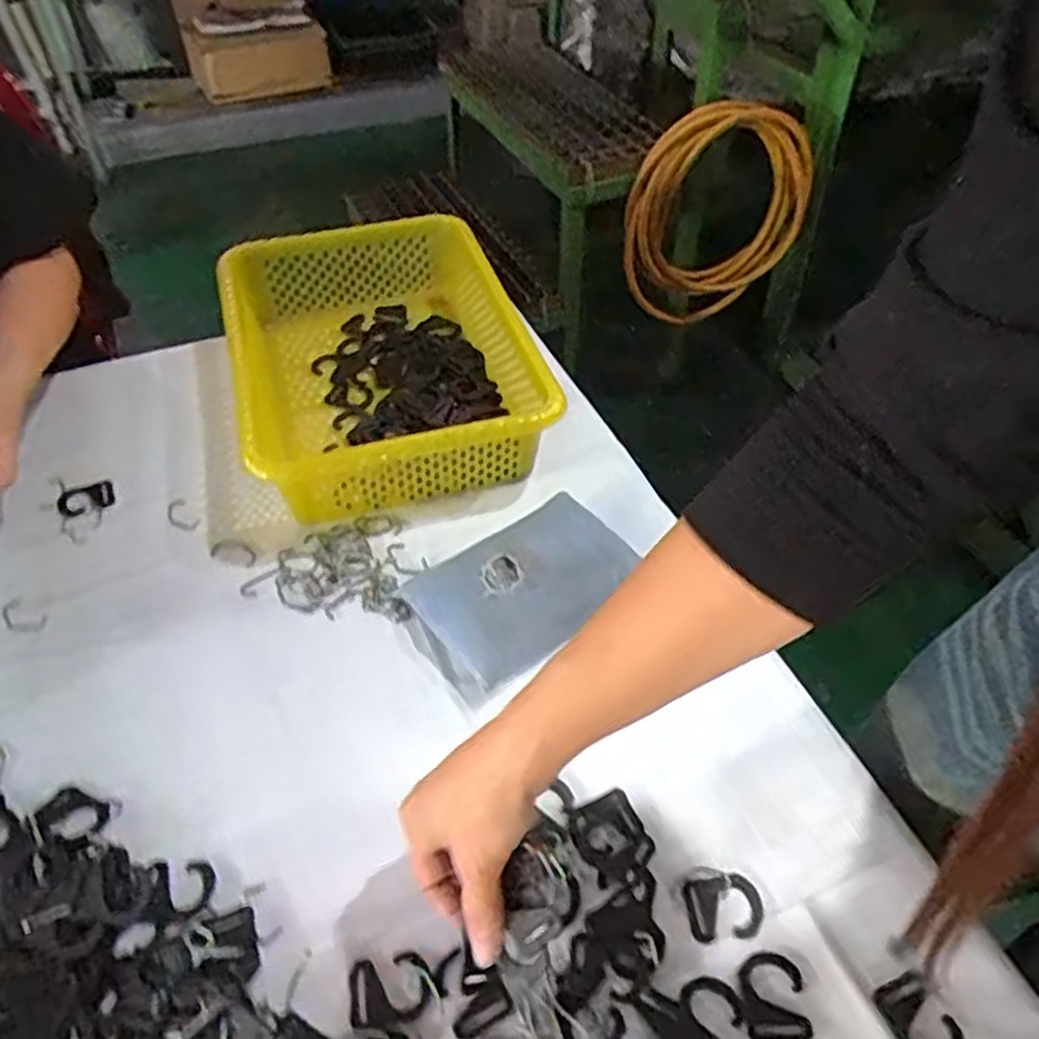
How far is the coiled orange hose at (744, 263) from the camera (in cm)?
146.4
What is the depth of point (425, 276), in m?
0.702
